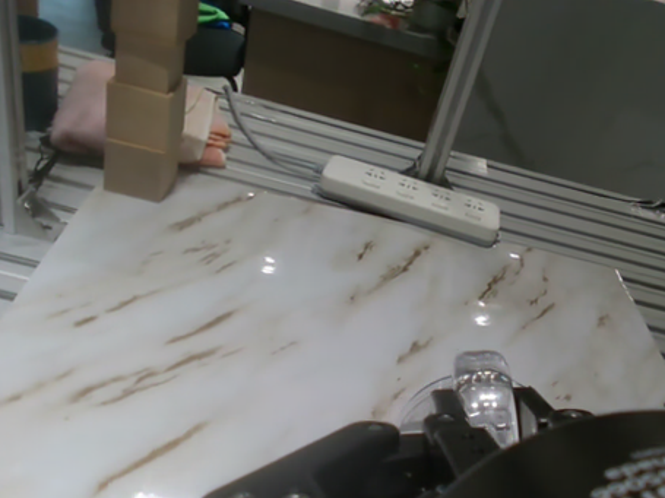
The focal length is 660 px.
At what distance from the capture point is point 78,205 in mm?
675

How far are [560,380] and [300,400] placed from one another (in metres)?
0.253

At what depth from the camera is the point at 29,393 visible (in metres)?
0.480

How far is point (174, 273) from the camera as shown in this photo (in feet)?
2.027

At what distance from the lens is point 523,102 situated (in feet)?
6.608

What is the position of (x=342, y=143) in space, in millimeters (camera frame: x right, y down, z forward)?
(15, -148, 933)

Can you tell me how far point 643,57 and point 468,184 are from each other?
1.253 m

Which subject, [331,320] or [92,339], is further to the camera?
[331,320]

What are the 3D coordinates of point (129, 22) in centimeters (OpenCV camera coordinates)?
(-18.1, -20.3, 61.0)

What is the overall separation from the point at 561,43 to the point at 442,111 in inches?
50.41

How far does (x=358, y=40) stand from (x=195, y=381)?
1.879m

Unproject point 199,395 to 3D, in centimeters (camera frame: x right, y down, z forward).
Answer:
(-10.0, 11.1, 50.7)

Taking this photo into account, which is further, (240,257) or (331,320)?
(240,257)

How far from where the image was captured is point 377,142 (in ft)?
3.154

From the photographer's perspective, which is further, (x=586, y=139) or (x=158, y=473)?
(x=586, y=139)

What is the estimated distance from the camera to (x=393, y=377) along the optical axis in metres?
0.564

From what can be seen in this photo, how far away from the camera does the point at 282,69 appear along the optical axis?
2.339 meters

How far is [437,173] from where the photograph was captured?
0.854 metres

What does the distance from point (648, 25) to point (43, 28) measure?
5.351ft

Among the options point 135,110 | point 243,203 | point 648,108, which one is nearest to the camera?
point 135,110

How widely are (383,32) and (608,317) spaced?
1620mm

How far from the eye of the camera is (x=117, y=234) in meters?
0.648

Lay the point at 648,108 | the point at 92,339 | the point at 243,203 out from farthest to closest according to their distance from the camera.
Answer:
the point at 648,108 → the point at 243,203 → the point at 92,339
